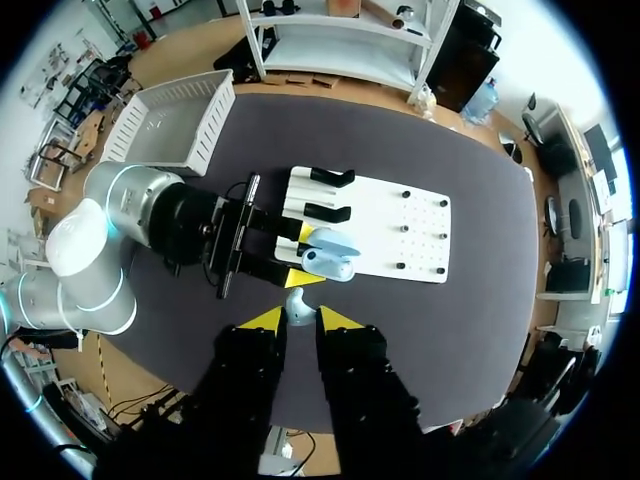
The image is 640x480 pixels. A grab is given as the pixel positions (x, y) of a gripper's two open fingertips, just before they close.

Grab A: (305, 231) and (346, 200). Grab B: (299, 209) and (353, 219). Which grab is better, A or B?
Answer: B

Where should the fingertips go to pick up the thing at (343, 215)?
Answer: [[300, 210], [351, 221]]

